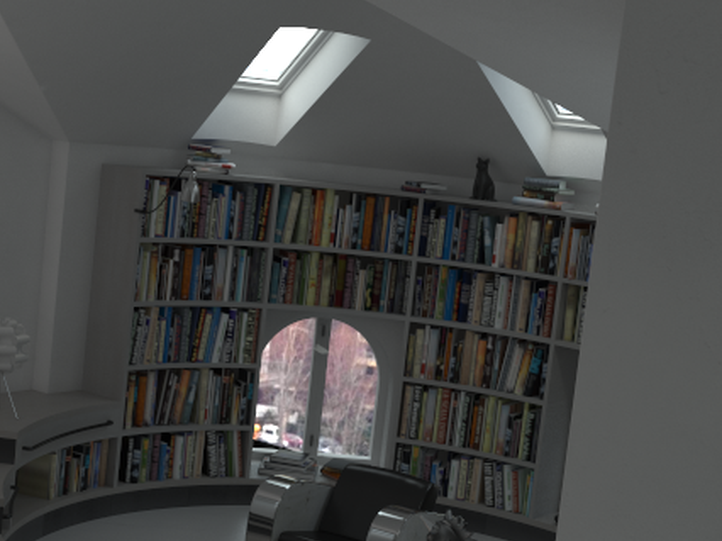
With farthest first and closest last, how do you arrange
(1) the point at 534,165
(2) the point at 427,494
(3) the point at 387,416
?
(3) the point at 387,416 → (1) the point at 534,165 → (2) the point at 427,494

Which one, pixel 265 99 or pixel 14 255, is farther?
pixel 265 99

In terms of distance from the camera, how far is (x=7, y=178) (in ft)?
27.6

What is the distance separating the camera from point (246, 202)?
917 cm

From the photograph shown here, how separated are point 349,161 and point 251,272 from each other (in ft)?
3.22

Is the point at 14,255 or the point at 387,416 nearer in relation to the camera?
the point at 14,255

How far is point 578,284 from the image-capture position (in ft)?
29.5

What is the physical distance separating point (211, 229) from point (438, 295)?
149cm

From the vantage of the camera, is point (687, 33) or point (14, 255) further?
point (14, 255)

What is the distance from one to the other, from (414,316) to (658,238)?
17.8 ft

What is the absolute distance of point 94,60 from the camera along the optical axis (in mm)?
7652

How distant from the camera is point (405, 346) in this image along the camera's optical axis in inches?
371

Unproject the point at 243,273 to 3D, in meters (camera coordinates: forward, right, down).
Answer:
(9.24, -0.73, 0.02)

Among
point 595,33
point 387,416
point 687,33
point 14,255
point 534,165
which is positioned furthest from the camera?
point 387,416

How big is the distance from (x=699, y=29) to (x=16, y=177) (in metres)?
5.28

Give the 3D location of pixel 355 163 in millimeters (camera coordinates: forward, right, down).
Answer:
(9624, -40, -683)

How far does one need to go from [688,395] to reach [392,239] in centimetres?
544

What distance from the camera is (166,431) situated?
9.04 metres

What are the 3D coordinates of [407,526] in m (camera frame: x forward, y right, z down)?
(7.10, 0.22, 1.21)

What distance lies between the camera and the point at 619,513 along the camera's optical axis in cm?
417

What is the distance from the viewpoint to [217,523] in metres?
8.94

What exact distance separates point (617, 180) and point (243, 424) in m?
5.52

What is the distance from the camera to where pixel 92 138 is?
865cm
